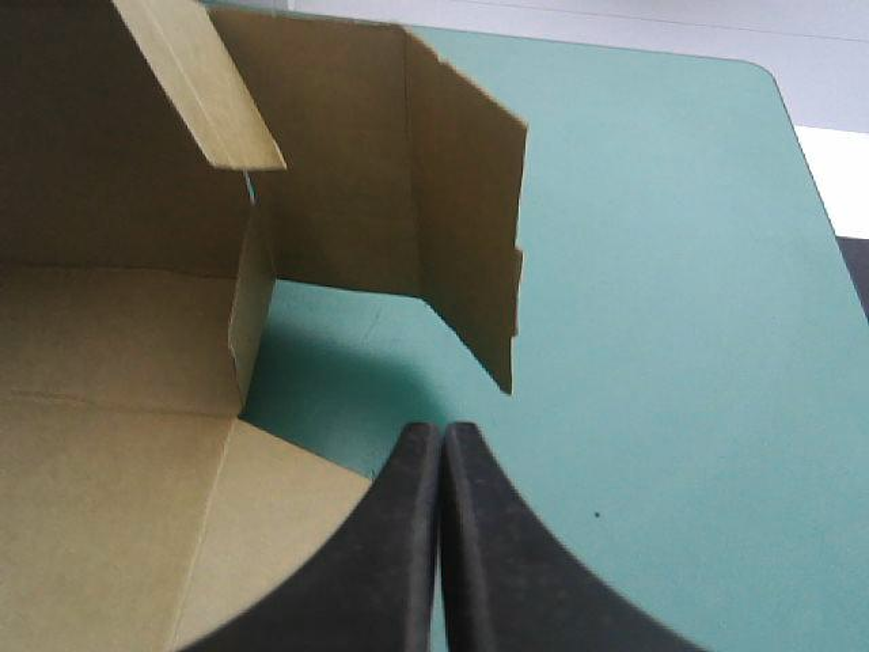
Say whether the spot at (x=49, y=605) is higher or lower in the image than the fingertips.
In the image, the spot at (x=49, y=605) appears lower than the fingertips.

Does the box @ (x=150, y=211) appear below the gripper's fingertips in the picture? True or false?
False.

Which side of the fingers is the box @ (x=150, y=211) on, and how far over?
172 mm left, approximately.

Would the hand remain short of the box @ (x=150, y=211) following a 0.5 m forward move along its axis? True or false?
false

